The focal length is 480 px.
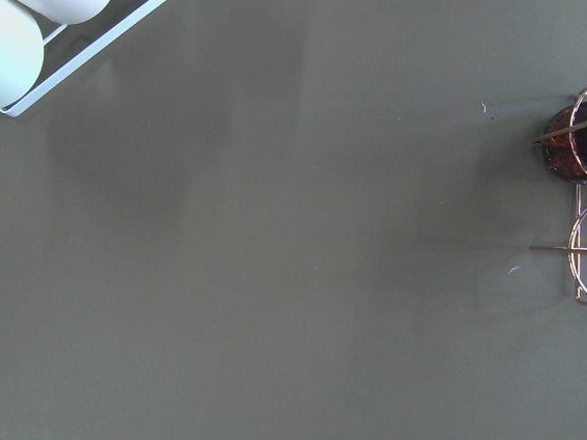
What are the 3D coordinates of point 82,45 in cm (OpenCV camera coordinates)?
(-16.8, -14.0, 38.6)

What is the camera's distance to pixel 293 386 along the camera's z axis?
0.39 meters

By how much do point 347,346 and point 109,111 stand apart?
27.1 cm

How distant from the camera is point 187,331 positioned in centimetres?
39.0

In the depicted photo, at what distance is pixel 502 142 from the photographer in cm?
40.6

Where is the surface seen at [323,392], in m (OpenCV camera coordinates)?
(0.025, 0.141, 0.394)

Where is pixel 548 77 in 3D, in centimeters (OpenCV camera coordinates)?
(21.6, -12.1, 40.9)

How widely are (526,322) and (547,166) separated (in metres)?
0.13

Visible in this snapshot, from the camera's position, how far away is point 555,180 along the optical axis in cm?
40.8

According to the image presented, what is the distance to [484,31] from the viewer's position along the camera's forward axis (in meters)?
0.41

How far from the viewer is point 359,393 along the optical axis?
0.40 metres

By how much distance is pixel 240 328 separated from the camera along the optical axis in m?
0.39

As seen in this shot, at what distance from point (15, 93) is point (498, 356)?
0.41 m

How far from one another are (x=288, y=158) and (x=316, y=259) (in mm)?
87

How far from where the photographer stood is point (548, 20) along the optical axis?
410 mm

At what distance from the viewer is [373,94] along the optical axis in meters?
0.40

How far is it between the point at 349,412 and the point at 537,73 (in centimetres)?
32.5

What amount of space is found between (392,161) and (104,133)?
235 mm
